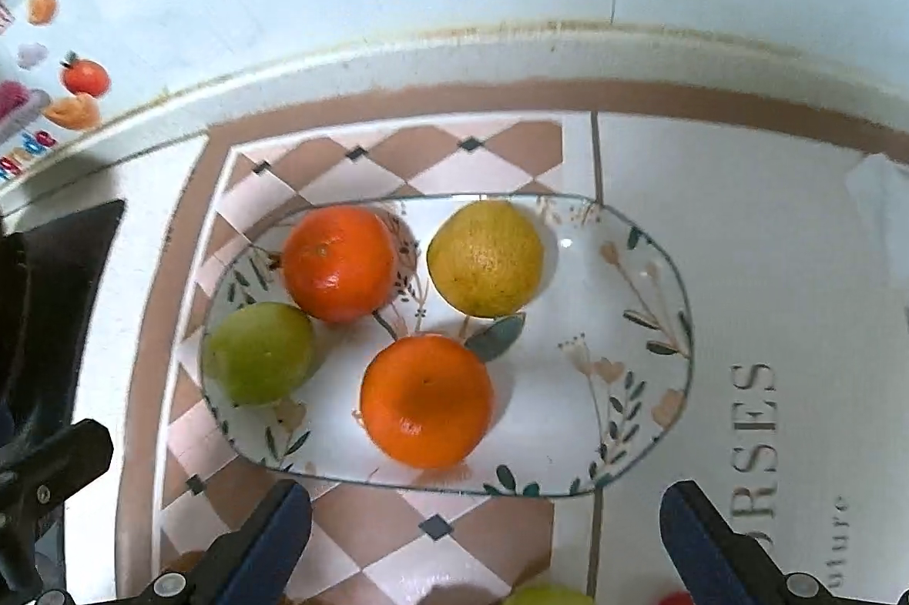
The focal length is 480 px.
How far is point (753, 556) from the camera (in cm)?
7.4
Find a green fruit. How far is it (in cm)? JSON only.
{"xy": [260, 352], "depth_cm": 22.1}
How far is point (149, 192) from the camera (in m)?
0.34
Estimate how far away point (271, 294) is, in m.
0.28
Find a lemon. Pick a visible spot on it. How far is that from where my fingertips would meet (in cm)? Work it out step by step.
Where the fingertips would meet: at (488, 486), depth ≈ 12.9 cm
Lemon: at (485, 255), depth ≈ 21.2 cm
Ahead = object depth − fingertip depth = 21.2 − 12.9 = 8.3 cm
Right of the fingertips ≈ 0.0 cm
Down from the fingertips ≈ -8.1 cm
Total distance = √(ahead² + right² + down²) = √(8.3² + 0.0² + (-8.1)²) = 11.6 cm
